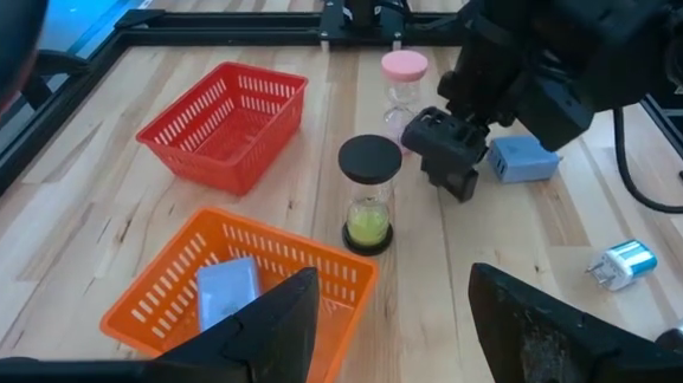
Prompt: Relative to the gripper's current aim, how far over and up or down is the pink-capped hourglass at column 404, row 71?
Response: 2.6cm to the right, 6.1cm up

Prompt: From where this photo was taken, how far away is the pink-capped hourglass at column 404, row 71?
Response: 35.5cm

